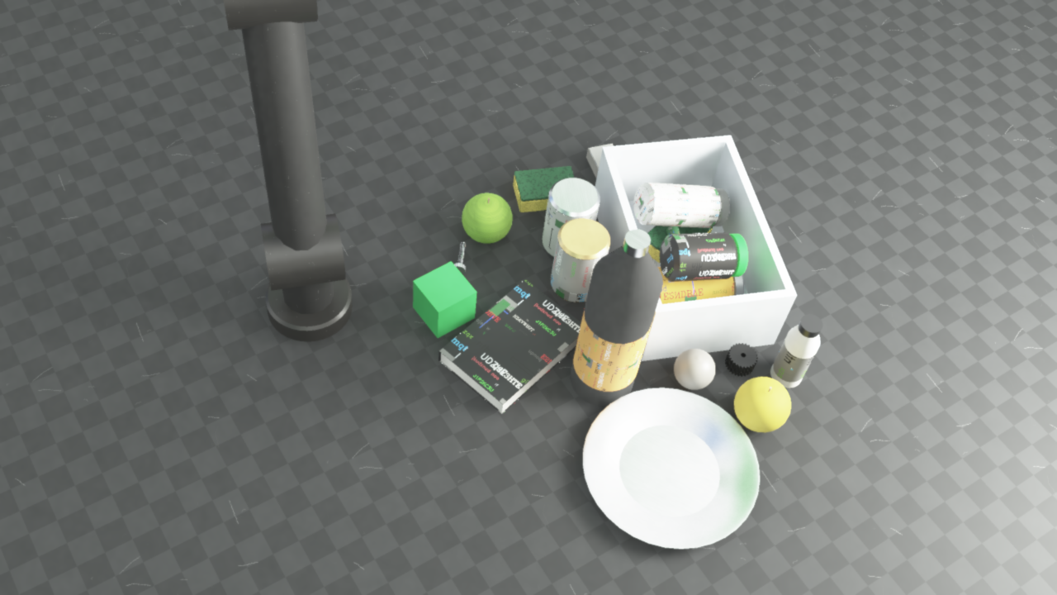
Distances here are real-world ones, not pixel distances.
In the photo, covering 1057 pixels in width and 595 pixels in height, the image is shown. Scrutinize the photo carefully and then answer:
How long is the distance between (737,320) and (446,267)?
16.14 inches

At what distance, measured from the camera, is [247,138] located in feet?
5.853

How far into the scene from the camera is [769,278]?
5.245ft

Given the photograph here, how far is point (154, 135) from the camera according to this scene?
1771mm

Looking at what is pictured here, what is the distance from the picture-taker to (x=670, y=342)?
157.5cm

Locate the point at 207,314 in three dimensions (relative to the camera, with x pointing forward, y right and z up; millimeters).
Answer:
(1585, -448, -24)

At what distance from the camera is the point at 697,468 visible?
1504 millimetres

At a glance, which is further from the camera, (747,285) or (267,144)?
(747,285)

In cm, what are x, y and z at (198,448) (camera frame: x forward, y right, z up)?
(146.4, -42.6, -19.5)

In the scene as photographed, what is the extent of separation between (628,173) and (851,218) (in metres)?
0.374

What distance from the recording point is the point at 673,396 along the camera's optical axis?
1552 mm

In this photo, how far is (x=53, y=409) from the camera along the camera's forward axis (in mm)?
1479

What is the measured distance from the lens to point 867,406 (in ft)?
5.210

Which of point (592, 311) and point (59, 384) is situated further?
point (59, 384)

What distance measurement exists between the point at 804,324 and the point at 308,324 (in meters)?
0.668

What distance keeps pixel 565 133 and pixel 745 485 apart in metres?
0.669

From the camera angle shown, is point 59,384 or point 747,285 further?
point 747,285
